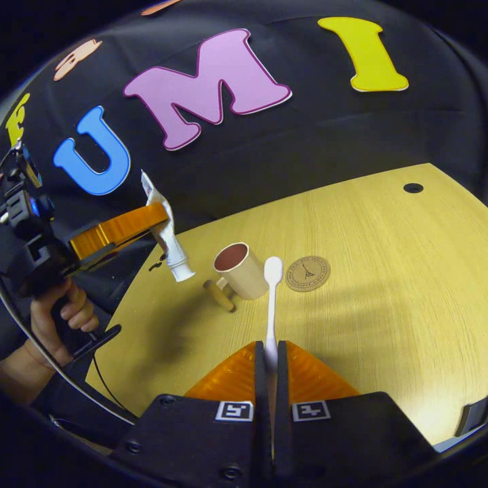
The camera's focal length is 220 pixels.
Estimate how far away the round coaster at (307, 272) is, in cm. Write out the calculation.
Actual size ≈ 9.0 cm
Edge pixels: (286, 284), (328, 263)
Apparent size = √((328 - 286)² + (284 - 263)²) = 47 px
Depth = focal length × actual size / apparent size = 220 × 9.0 / 47 = 42.1 cm
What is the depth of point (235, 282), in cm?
37.4
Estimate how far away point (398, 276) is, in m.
0.30
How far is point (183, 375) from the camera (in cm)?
32.9
